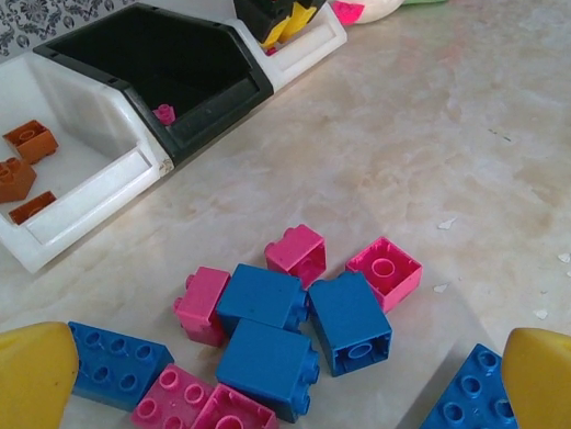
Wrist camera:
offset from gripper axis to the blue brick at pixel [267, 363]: left: 0.009 metres and down: 0.092 metres
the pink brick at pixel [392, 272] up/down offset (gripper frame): down: 0.077 metres
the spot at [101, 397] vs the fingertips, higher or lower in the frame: lower
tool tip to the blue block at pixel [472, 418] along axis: 0.057 metres
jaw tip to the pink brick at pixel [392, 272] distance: 0.164 metres
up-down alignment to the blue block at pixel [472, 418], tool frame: down: 0.101 metres
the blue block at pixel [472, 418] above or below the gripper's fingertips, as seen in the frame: below
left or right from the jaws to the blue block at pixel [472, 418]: right
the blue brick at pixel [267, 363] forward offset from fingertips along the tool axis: 0.079 metres
